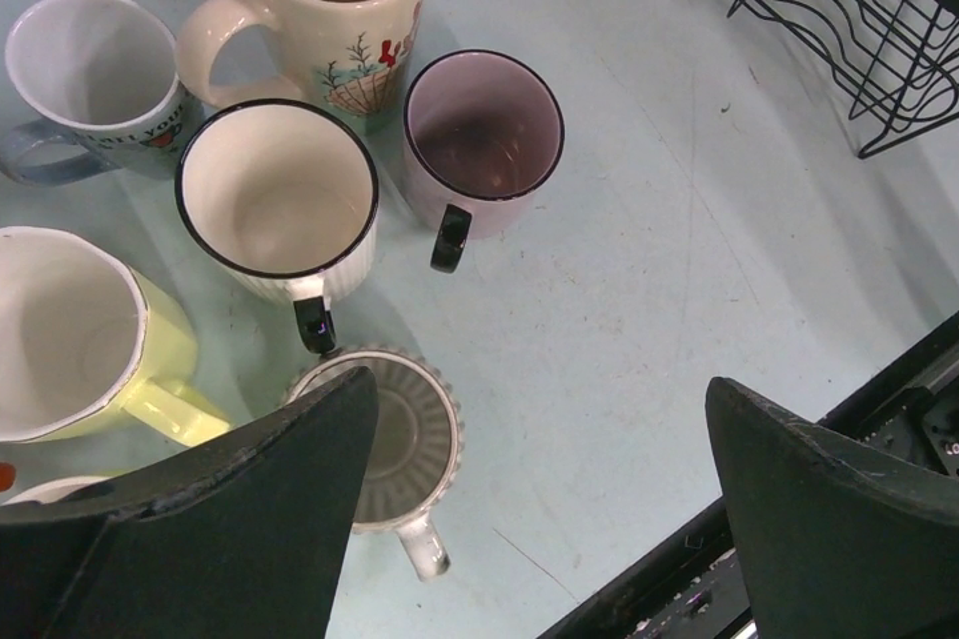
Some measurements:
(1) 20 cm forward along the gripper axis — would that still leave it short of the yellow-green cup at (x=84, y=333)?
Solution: no
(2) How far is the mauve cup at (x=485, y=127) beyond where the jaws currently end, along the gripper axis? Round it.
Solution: about 26 cm
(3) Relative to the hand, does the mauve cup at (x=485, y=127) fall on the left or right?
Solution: left
